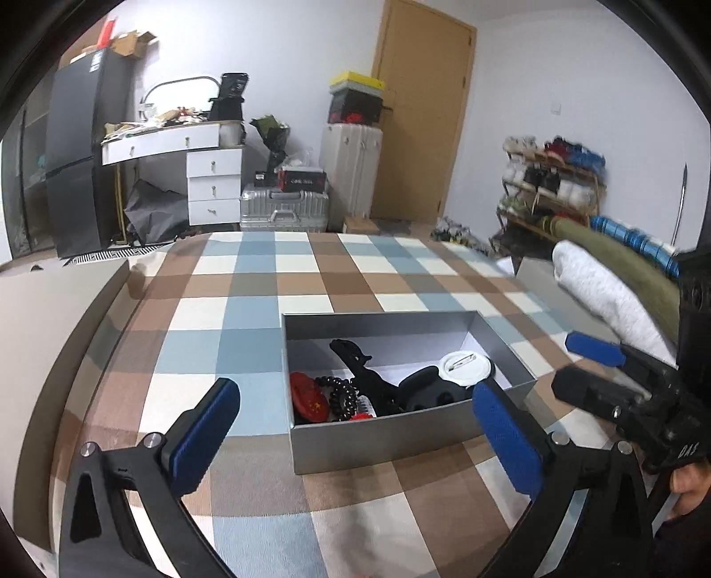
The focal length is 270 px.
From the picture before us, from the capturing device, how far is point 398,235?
1.971 meters

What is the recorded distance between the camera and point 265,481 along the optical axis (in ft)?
0.476

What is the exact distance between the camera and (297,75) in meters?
1.383

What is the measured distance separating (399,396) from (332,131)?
171.5cm

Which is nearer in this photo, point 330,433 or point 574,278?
point 330,433

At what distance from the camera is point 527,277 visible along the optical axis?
490 millimetres

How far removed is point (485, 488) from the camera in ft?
0.507

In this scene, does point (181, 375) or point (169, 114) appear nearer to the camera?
point (181, 375)

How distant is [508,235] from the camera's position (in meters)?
1.550

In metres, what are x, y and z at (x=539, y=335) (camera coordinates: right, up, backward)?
(0.278, -0.048, -0.346)

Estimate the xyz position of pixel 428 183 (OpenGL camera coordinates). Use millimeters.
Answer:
(642, 1065, -2203)

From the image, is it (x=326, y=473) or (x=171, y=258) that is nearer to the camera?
(x=326, y=473)

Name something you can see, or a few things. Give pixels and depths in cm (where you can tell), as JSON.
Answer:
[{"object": "white rolled towel", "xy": [609, 289]}, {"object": "grey box", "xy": [402, 427], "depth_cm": 14.4}, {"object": "red round badge", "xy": [308, 403], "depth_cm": 17.8}, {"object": "white round badge", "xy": [467, 368], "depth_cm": 19.1}, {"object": "checked cloth", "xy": [249, 285], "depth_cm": 34.1}, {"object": "black beaded bracelet", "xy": [340, 394]}]

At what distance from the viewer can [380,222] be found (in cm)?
220.7

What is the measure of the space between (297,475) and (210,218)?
1669mm

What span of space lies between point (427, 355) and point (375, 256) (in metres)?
0.265

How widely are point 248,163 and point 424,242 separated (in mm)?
1579

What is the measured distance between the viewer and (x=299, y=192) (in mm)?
1314
